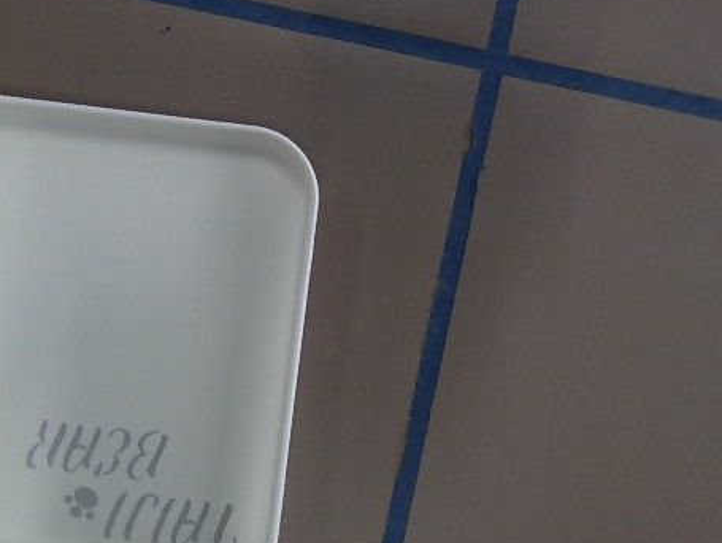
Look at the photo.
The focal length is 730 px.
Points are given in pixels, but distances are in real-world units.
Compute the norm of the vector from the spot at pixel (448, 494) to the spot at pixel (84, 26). 28.7 centimeters.
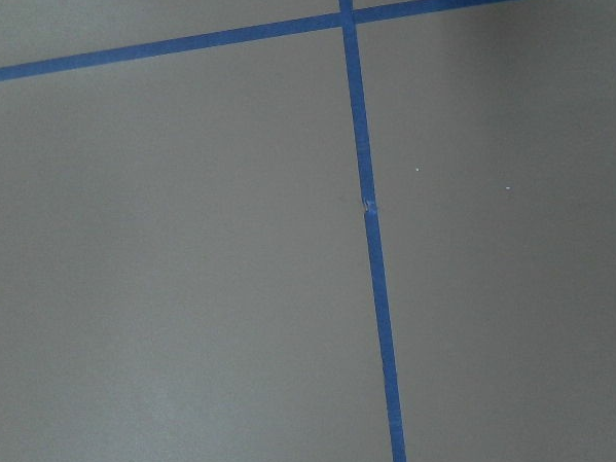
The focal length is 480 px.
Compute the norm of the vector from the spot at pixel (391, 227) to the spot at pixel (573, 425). 20.1 centimeters.
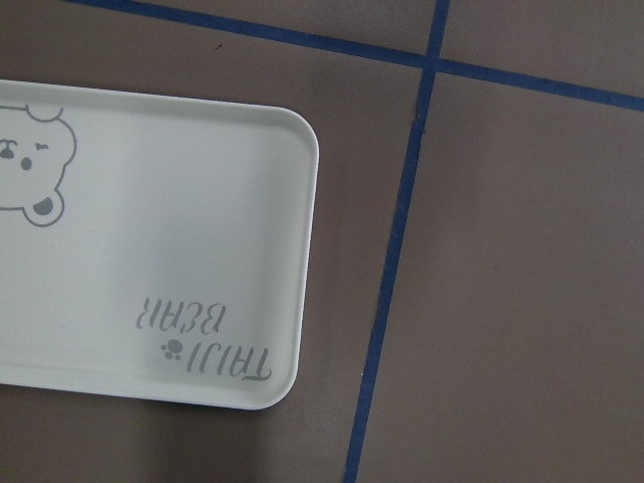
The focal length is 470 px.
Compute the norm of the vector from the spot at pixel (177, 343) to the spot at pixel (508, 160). 28.6 centimeters.
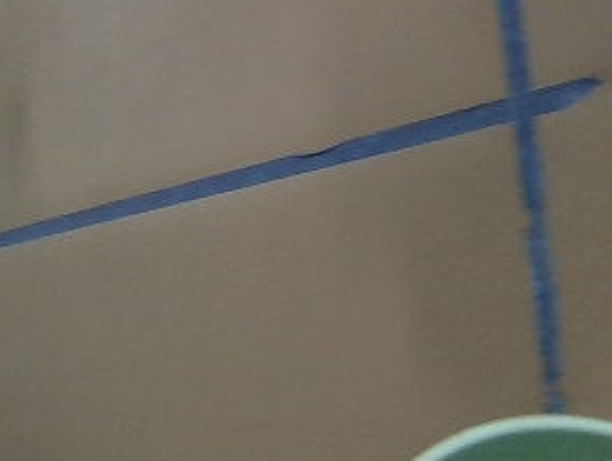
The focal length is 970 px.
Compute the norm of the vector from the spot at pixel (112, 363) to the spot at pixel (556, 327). 22.8 centimeters.
